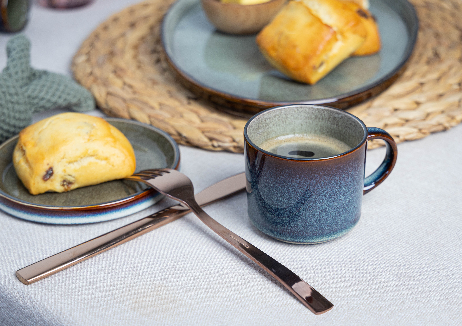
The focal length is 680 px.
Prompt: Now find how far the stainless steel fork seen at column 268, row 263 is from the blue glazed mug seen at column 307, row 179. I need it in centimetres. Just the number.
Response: 5

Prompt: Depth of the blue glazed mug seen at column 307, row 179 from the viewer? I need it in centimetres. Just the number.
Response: 39

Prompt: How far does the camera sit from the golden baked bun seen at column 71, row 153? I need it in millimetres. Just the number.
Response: 460

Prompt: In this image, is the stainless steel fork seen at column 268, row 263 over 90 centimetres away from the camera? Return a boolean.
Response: false

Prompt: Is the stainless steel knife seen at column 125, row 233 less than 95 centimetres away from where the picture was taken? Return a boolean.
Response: true

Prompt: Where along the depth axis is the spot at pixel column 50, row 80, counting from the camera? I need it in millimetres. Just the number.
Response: 568

